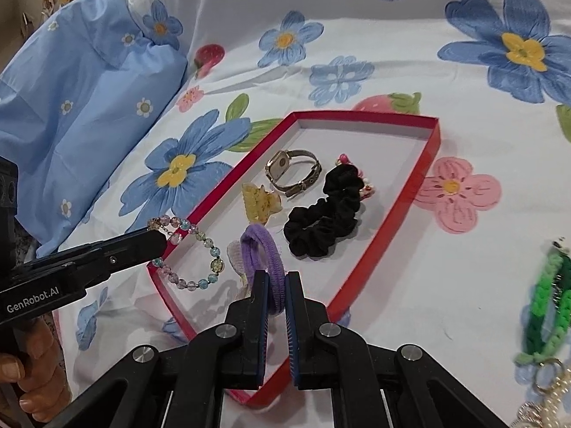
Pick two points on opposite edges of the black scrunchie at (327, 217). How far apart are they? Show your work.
True size: about 8.6 cm
Opposite edges: (291, 253), (363, 179)
Apparent size = sqrt((363 - 291)^2 + (253 - 179)^2) = 103 px
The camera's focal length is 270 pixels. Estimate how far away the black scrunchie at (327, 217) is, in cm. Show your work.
Depth = focal length * true size / apparent size = 270 * 8.6 / 103 = 22.5 cm
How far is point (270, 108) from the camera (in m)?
0.42
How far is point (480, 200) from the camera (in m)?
0.17
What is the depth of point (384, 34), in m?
0.34
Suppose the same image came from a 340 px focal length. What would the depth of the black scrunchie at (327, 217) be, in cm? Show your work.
Depth = focal length * true size / apparent size = 340 * 8.6 / 103 = 28.4 cm
